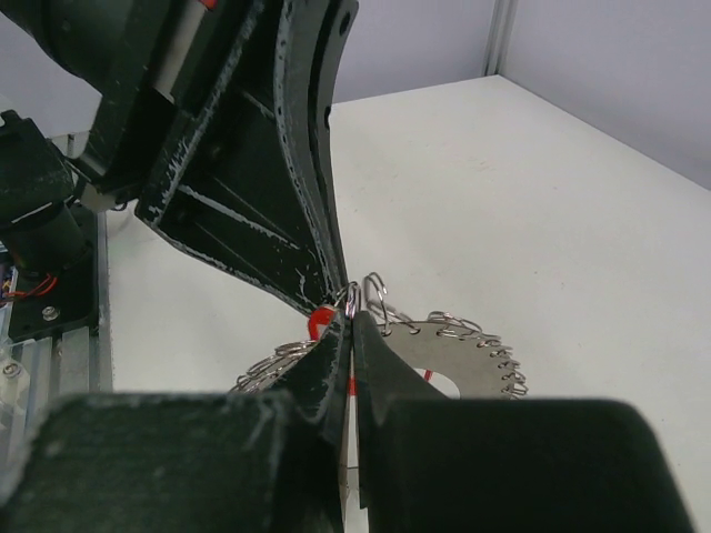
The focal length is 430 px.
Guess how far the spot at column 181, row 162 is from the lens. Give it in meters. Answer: 0.14 meters
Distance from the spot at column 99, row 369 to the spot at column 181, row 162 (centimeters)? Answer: 29 centimeters
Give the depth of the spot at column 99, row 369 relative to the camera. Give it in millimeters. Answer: 358 millimeters
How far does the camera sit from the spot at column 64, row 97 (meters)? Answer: 0.62 meters
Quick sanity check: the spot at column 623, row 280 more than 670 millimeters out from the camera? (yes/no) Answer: no
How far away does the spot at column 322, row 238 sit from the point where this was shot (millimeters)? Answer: 157 millimeters
